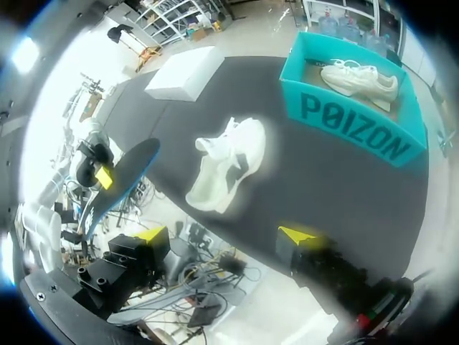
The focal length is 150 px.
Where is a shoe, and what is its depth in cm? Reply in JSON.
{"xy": [233, 154], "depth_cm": 36.0}
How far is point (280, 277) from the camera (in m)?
0.889
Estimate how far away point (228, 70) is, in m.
0.559
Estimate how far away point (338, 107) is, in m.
0.233
